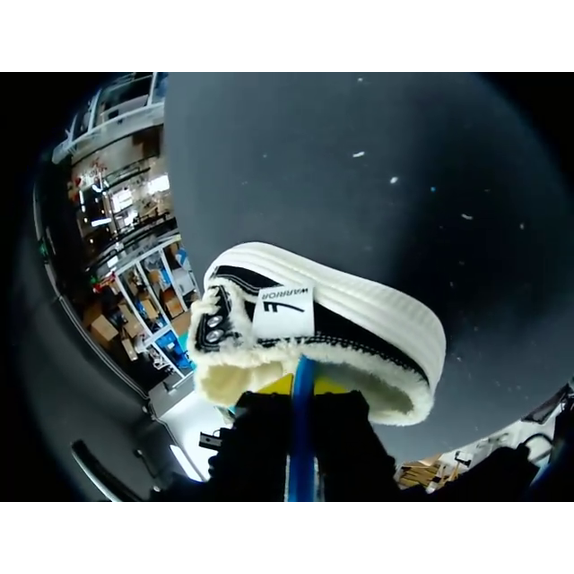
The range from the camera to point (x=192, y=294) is 95 inches.
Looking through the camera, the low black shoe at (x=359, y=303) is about 4 inches away.
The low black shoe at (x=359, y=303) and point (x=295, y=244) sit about 3 inches from each other.
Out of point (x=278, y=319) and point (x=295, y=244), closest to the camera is point (x=278, y=319).
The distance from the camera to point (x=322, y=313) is 4 inches.
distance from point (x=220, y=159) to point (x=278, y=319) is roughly 7 inches
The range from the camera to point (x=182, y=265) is 80 inches.
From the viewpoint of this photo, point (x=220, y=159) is 6 inches away.
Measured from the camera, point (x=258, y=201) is 6 inches away.
